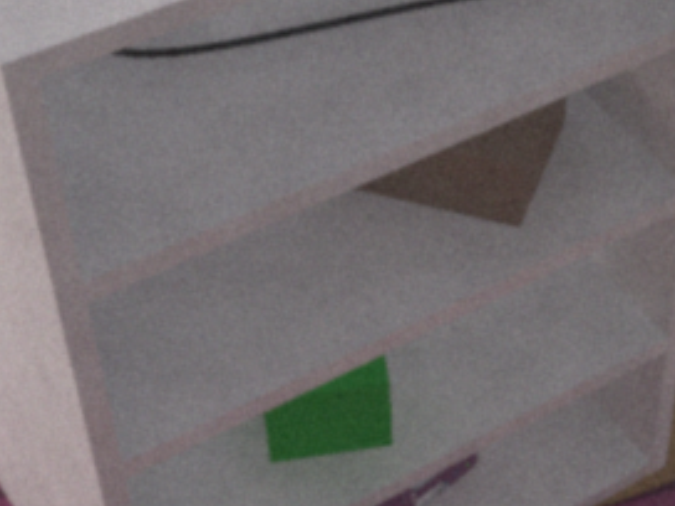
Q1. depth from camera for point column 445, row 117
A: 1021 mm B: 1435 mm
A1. A

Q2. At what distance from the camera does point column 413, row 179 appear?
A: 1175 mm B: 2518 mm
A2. A

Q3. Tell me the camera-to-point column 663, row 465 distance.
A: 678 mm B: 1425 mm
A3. B

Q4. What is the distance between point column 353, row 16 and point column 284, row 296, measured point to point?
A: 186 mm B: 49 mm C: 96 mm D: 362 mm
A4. A

